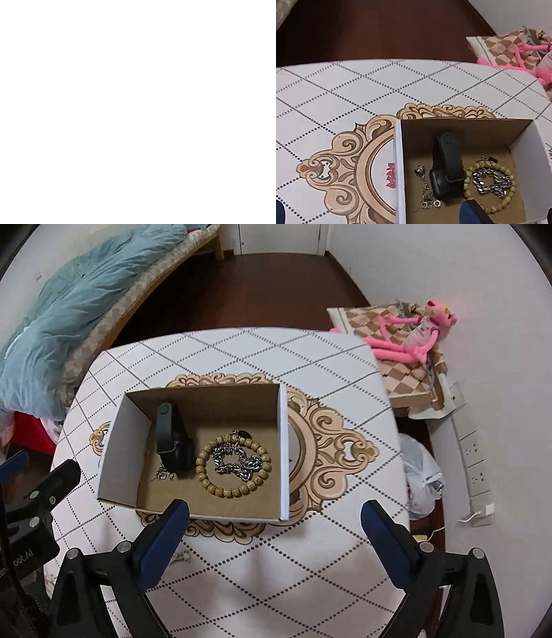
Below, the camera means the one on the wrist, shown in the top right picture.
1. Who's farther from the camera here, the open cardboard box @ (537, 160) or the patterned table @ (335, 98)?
the patterned table
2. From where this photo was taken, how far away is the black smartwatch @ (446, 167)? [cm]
21.7 centimeters
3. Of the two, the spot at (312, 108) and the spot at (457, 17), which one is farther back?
the spot at (457, 17)
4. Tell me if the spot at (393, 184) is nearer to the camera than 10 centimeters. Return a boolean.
false
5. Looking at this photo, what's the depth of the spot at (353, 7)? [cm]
146.0 centimeters
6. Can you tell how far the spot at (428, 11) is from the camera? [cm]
150.6 centimeters
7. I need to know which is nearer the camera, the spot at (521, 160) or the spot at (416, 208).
the spot at (416, 208)
